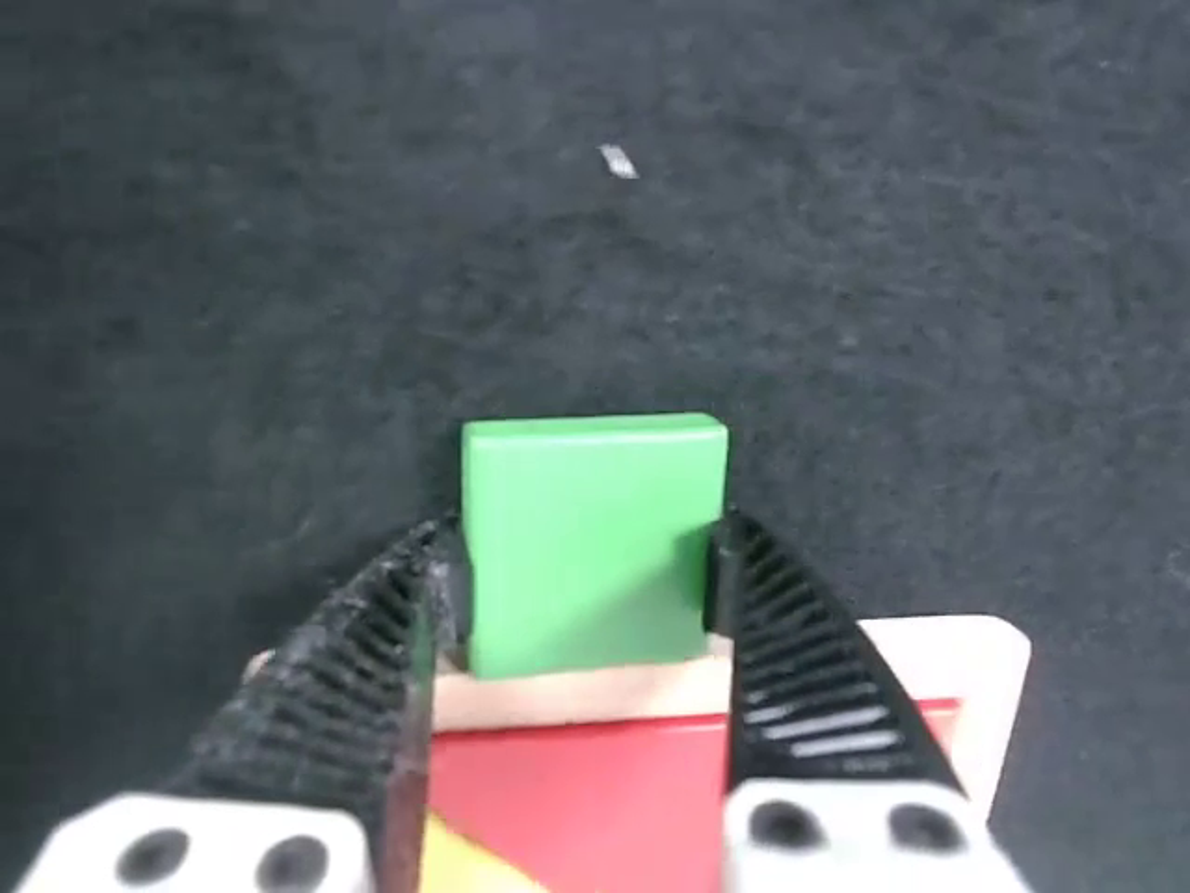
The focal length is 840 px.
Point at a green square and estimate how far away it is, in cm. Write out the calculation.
Position in the image: (590, 521)
Endpoints: (592, 418), (601, 667)
Apparent size = sqrt((601 - 592)**2 + (667 - 418)**2) = 249 px
Actual size ~ 3.7 cm
Distance from the camera = focal length * actual size / apparent size = 840 * 3.7 / 249 = 12.5 cm
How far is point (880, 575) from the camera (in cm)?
14.3
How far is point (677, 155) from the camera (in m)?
0.115
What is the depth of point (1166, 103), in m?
0.134
